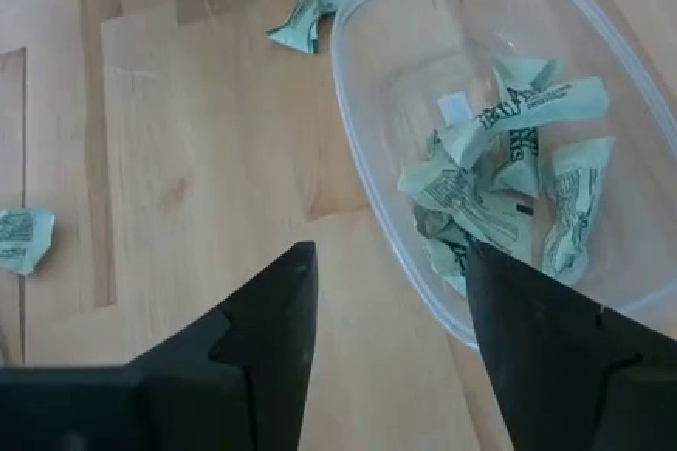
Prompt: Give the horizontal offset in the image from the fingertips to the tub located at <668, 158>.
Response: 0.118 m to the right

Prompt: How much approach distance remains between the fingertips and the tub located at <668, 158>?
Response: 0.094 m

